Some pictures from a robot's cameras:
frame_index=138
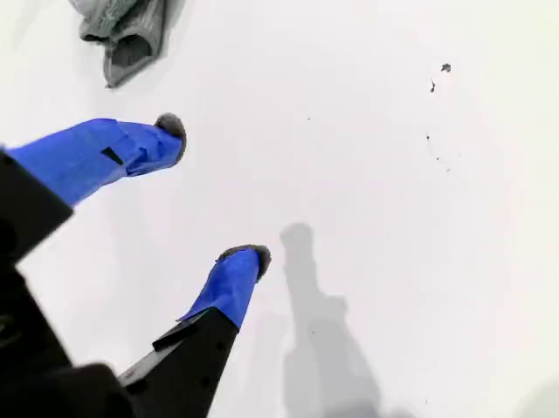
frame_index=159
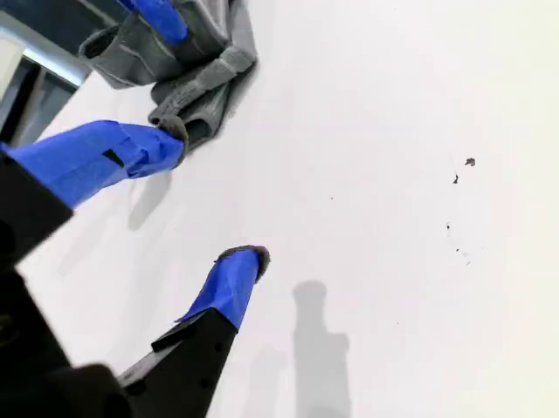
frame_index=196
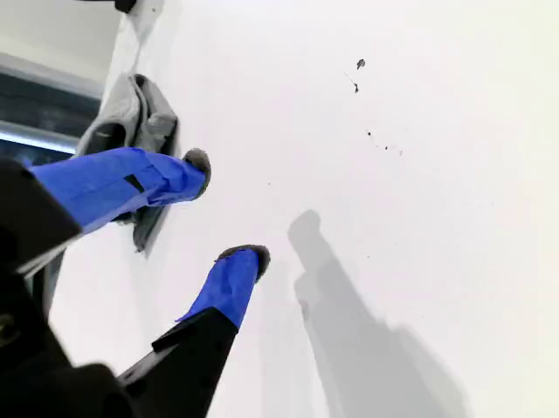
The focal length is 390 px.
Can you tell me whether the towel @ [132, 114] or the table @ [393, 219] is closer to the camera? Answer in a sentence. The table is closer.
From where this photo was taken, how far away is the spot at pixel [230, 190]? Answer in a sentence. I'd say 18.5 cm.
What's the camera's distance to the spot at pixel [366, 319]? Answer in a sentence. I'd say 10.5 cm.
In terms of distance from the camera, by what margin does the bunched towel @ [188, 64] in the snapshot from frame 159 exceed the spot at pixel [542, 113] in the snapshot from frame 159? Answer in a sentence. That's about 14.5 cm.
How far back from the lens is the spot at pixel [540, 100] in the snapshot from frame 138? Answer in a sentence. The spot at pixel [540, 100] in the snapshot from frame 138 sits about 13.0 cm away.
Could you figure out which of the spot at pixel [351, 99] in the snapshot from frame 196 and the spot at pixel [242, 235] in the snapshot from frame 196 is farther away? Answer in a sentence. It's the spot at pixel [242, 235] in the snapshot from frame 196.
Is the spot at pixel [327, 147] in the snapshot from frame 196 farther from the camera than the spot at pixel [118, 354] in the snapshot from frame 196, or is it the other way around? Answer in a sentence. It's the spot at pixel [118, 354] in the snapshot from frame 196.
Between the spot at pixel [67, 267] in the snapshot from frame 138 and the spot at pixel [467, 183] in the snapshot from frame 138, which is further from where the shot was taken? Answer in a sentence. It's the spot at pixel [67, 267] in the snapshot from frame 138.
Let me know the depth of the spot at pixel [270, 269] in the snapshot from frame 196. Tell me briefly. 14.6 cm, roughly.
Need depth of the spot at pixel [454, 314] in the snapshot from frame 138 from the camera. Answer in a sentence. It's 13.8 cm away.
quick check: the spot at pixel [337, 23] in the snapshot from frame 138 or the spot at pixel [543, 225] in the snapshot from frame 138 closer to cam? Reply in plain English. Going with the spot at pixel [543, 225] in the snapshot from frame 138.
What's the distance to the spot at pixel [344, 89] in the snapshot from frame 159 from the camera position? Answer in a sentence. I'd say 19.5 cm.
